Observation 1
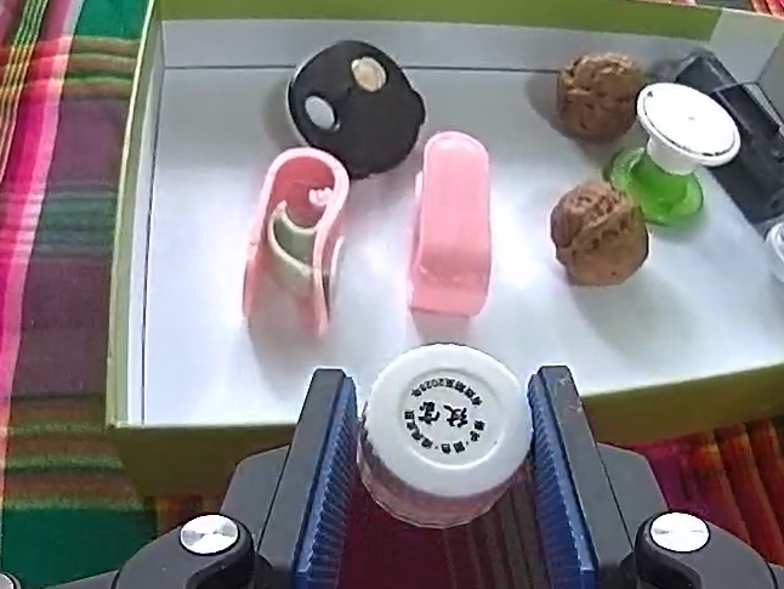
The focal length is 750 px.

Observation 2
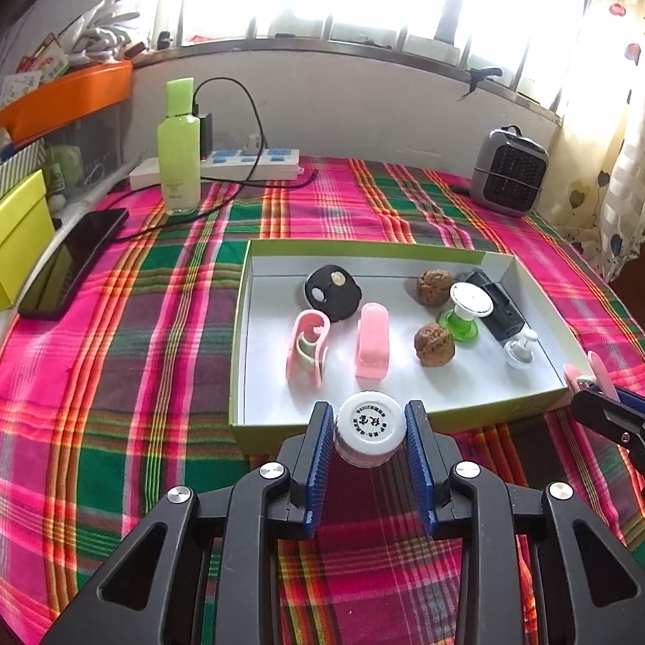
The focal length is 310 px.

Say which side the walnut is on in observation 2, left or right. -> Right
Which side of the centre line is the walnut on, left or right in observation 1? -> Right
